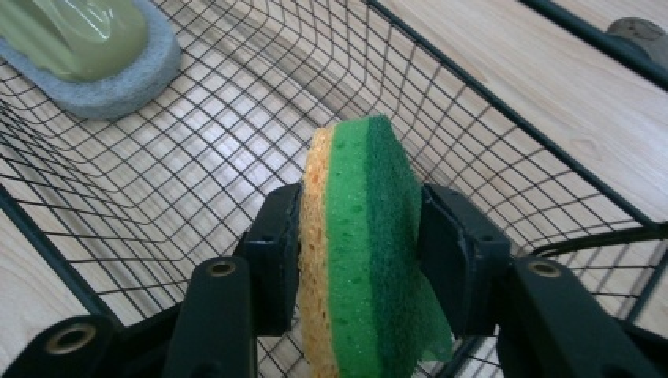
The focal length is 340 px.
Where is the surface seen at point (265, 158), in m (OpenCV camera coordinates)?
(-0.039, -0.017, 0.197)

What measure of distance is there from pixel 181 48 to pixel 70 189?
107mm

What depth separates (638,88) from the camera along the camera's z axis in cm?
22.5

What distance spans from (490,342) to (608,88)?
0.183m

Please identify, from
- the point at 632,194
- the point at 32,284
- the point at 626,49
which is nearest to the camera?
the point at 626,49

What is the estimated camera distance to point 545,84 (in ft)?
0.731

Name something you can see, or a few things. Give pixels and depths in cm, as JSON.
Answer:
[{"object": "grey sponge", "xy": [87, 55], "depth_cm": 17.5}]

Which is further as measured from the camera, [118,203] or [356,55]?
[356,55]

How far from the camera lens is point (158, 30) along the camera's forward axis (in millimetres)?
198

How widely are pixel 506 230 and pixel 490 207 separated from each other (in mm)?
15

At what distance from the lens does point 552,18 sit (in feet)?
0.279

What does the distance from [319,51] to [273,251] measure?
0.182 meters

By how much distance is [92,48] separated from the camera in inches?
6.87

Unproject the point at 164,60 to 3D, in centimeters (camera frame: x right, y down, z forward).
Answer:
(-9.6, -7.3, 19.4)

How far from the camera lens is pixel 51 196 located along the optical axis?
18.6 centimetres

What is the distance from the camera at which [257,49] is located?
220 mm

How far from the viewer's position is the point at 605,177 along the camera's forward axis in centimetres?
20.4

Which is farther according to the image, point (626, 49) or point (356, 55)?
point (356, 55)
